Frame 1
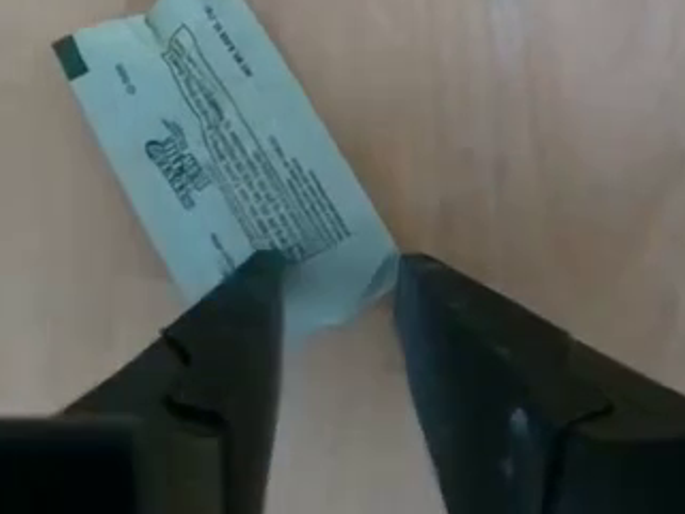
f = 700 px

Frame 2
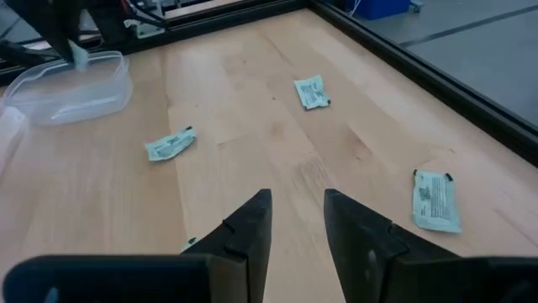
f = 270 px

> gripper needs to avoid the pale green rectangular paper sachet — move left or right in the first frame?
Right.
